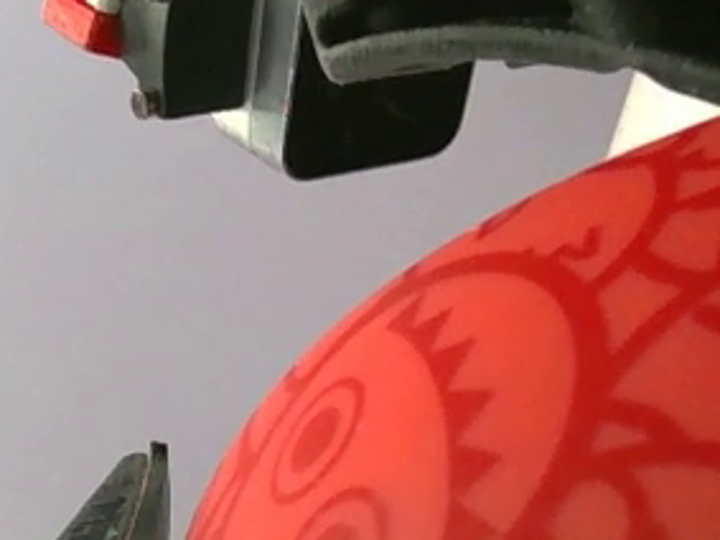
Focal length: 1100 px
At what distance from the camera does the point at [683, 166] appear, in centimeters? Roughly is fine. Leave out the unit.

8

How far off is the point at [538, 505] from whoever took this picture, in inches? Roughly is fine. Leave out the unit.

2

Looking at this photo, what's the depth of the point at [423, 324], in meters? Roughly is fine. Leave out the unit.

0.08

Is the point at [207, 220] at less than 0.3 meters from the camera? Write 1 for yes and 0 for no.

0

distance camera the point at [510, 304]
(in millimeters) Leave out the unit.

74

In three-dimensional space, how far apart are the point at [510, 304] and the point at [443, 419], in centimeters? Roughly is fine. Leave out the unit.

1

